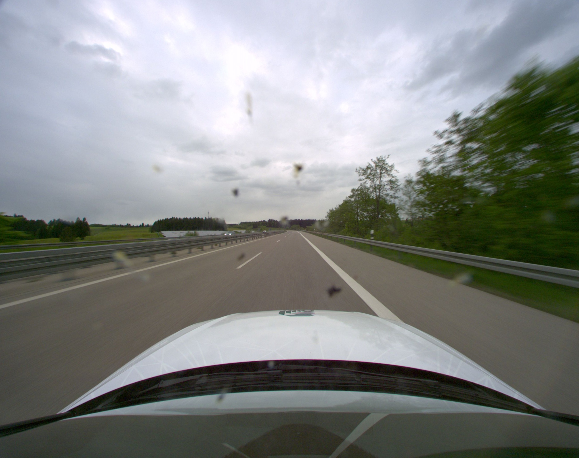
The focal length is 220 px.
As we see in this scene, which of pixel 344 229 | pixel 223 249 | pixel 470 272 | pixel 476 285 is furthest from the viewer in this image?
pixel 344 229

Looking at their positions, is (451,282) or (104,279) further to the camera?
(104,279)

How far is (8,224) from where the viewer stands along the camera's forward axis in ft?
76.3

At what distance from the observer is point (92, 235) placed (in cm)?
3025

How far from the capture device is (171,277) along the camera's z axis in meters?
7.12

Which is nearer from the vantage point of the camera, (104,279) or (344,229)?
(104,279)

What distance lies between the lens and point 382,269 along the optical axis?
8.11 m

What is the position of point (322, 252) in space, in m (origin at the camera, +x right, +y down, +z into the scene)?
(1.87, 1.59, 14.10)

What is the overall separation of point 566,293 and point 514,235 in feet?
20.7

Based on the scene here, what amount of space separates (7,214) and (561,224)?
143ft

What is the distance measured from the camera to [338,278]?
6.65 meters

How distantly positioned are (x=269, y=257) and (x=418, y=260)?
288 inches

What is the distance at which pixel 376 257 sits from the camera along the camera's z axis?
11.5 metres

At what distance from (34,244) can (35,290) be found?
790 inches

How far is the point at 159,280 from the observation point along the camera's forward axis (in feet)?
21.7

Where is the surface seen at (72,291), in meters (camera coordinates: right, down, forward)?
(-5.56, 1.59, 5.45)

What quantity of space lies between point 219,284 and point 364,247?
43.4 feet

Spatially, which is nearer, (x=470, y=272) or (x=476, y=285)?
(x=476, y=285)

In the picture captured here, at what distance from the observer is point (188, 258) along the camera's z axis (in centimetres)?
1211

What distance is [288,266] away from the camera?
8966mm

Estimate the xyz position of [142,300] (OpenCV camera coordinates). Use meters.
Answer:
(-3.31, 1.58, 4.74)

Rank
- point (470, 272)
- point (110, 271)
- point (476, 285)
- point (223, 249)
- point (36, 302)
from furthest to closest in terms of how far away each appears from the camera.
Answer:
point (223, 249), point (110, 271), point (470, 272), point (476, 285), point (36, 302)

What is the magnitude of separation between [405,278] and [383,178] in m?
28.4
